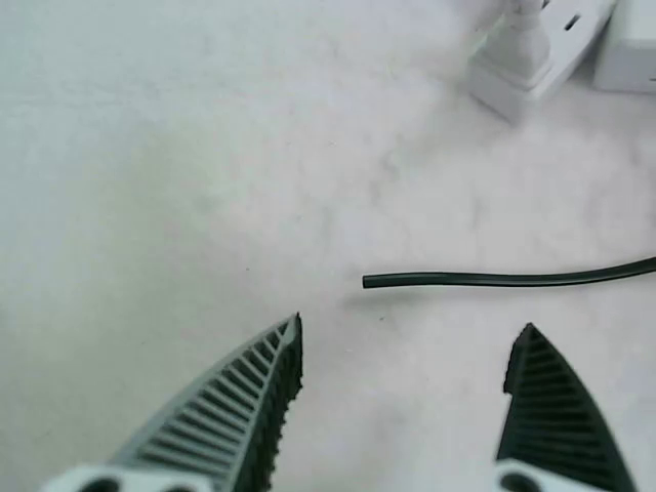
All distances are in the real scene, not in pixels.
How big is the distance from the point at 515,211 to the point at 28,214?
215mm

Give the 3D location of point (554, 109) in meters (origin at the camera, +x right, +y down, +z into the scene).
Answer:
(0.083, -0.050, 0.171)

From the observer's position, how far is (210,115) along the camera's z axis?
0.206 m

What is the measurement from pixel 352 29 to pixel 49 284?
174 millimetres

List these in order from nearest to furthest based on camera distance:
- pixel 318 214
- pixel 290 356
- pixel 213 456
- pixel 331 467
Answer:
pixel 213 456 < pixel 290 356 < pixel 331 467 < pixel 318 214

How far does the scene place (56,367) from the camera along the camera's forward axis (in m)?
0.198

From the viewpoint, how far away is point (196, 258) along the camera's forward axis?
193mm

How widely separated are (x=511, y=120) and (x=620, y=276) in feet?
0.217

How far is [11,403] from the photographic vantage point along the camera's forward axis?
0.199 metres

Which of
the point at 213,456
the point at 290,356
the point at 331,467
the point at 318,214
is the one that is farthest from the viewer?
the point at 318,214

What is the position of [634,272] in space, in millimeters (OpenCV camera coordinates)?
(100, 9, 152)

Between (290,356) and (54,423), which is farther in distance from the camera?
(54,423)

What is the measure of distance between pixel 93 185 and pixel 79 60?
69 millimetres

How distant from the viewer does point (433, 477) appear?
0.155 meters

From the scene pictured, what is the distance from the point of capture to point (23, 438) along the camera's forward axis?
0.637 feet

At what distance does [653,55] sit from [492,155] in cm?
5.6

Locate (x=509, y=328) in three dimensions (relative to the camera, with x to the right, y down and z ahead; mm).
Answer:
(62, 28, 159)

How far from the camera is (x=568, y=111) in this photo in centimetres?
16.9

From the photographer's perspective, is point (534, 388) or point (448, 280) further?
point (448, 280)

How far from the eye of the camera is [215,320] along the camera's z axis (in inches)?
7.29

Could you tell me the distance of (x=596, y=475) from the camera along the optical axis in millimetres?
72

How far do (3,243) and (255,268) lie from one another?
12.9 centimetres

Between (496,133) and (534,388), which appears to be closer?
(534,388)
